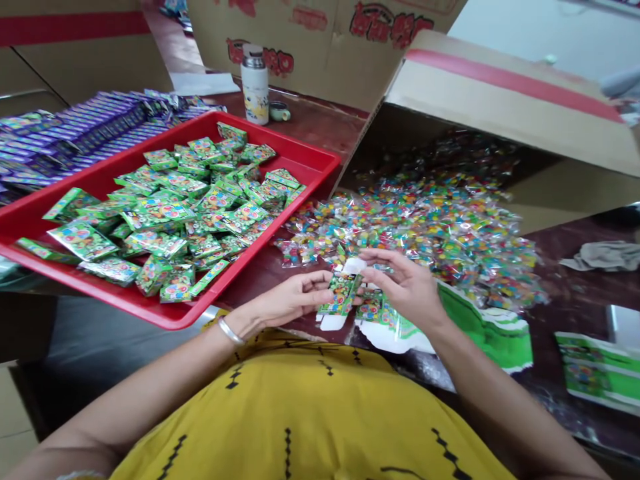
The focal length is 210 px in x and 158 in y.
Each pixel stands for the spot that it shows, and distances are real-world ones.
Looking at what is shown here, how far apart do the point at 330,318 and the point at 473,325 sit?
0.276 m

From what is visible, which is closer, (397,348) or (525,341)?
(397,348)

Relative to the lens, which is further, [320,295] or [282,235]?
[282,235]

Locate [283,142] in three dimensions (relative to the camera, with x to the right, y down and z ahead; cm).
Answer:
(-10.5, -36.9, 58.7)

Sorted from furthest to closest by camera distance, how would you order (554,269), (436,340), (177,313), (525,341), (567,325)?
(554,269)
(567,325)
(525,341)
(177,313)
(436,340)

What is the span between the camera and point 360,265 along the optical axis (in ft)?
1.021

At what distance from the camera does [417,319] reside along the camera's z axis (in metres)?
0.258

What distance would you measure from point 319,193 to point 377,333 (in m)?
0.419

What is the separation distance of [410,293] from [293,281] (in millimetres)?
155

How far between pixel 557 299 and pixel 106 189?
1059 mm

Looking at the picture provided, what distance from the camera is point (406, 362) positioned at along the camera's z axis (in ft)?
1.262

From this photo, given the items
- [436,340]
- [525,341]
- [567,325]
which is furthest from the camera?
[567,325]

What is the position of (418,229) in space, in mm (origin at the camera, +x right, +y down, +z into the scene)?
(216, -31, 471)

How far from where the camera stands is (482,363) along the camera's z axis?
25.5 cm

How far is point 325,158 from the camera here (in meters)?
0.594

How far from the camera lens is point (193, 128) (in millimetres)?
486

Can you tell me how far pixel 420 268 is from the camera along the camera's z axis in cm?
26.9

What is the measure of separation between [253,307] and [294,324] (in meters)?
0.131

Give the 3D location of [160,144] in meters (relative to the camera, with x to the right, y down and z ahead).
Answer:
(-0.343, -0.272, 0.431)

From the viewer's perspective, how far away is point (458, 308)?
0.396m

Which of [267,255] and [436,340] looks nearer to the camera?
[436,340]

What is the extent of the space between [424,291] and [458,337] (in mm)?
80

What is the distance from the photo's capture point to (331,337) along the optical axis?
0.375 meters
